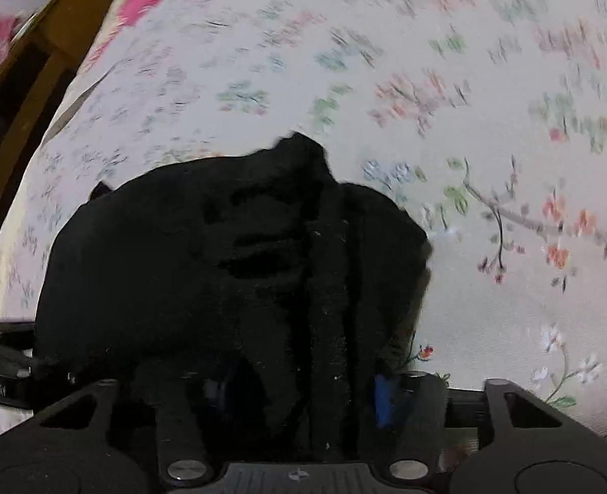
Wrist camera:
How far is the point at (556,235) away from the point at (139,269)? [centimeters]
18.0 cm
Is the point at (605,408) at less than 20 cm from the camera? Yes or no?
Yes
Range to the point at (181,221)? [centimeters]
16.0 cm
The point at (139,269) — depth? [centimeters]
16.3 cm
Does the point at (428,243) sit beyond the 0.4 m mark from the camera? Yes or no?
No
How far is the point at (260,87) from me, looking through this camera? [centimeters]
24.8 cm
